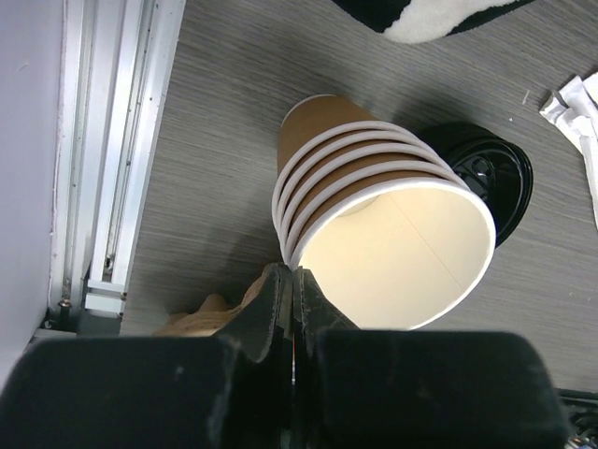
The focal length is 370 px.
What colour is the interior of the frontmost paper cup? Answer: The interior of the frontmost cup is cream.
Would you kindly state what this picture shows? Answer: The picture shows a dark gripper positioned at a stack of paper cups lying on a grey surface, with a lid and several other items nearby.
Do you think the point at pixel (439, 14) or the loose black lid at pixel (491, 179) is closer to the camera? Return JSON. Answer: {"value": "point at pixel (439, 14)"}
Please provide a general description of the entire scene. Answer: A nested stack of brown paper cups lies on its side on a grey surface with a wood-grain look, beside a black plastic lid. White paper-like strips are at the right, a black and white fuzzy item is at the top, and a tan object is partly visible at the lower left. A dark gripper reaches in from the bottom, and a pale metal track runs along the left side.
